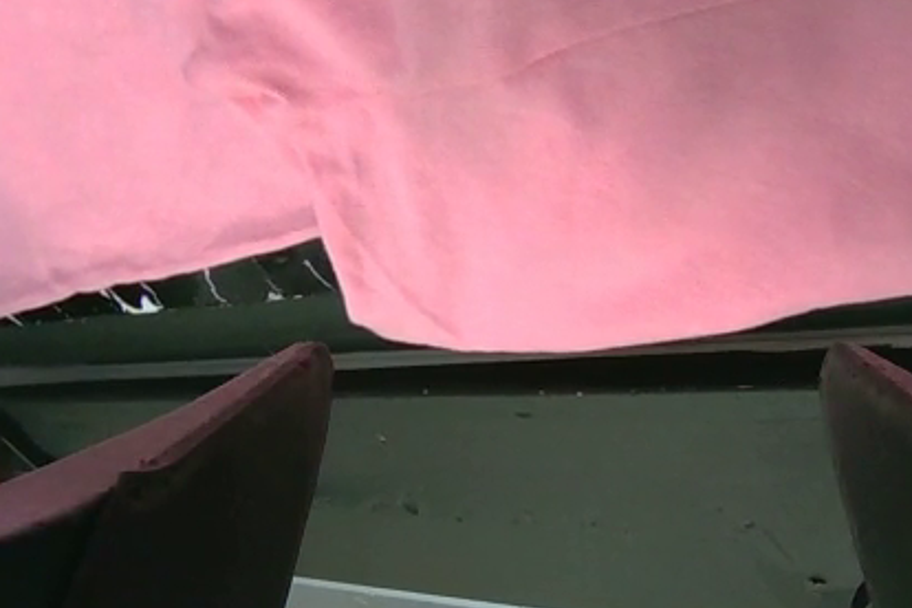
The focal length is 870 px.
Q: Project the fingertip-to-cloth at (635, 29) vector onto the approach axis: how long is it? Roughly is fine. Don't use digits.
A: Fifty-eight millimetres
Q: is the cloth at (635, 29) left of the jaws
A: No
